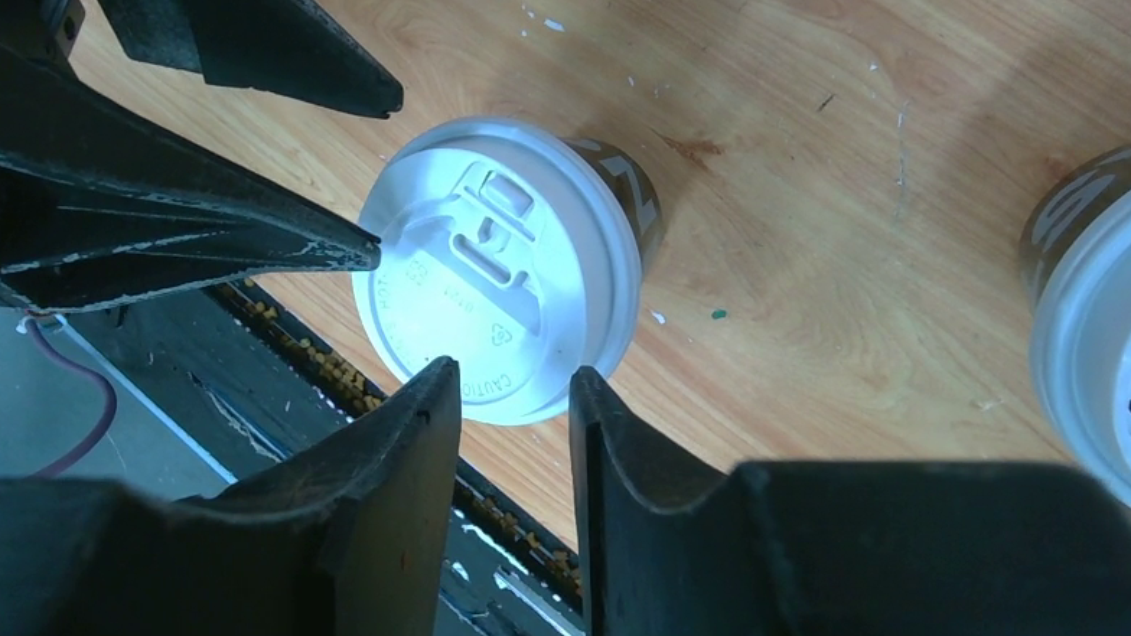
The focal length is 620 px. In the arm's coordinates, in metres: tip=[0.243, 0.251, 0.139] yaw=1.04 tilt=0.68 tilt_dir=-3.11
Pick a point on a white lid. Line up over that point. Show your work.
White lid: pixel (495, 292)
Where the gripper would land: (543, 344)
Error right in the image ≈ -0.015 m
Error up in the image ≈ 0.013 m
Image right, in the arm's axes = (cos(yaw), sin(yaw)) = (cos(1.04), sin(1.04)) = (0.506, 0.862)
Image up, in the arm's axes = (-sin(yaw), cos(yaw)) = (-0.862, 0.506)
Move = error right · image right + error up · image up = -0.015 · (0.506, 0.862) + 0.013 · (-0.862, 0.506) = (-0.019, -0.006) m
Target = tip + move = (0.243, 0.251) + (-0.019, -0.006) = (0.224, 0.245) m
Distance to move = √((-0.019)² + (-0.006)²) = 0.01992 m
Lined up before moving (within 0.02 m)? 0.01992 < 0.02, so yes
